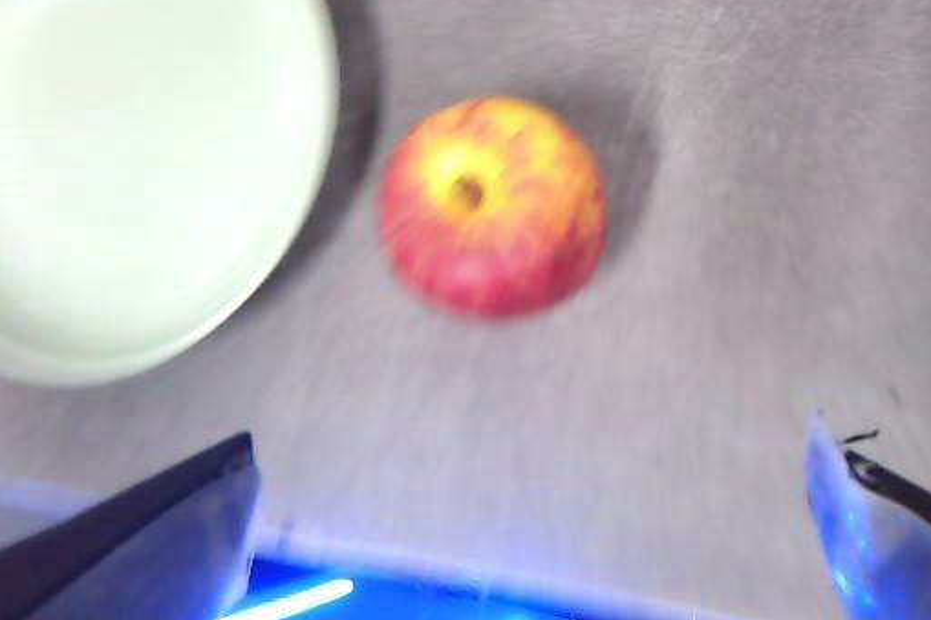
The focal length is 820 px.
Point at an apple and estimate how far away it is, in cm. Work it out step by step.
Location: (492, 203)
Edge pixels: (379, 205), (604, 205)
Size in pixels = 604 - 379 = 225 px
True size ~ 7.2 cm
Depth = focal length * true size / size in pixels = 820 * 7.2 / 225 = 26.2 cm
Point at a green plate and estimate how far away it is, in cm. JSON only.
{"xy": [116, 117], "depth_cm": 35.2}
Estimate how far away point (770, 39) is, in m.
0.300
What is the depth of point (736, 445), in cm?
28.8
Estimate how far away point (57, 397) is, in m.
0.346
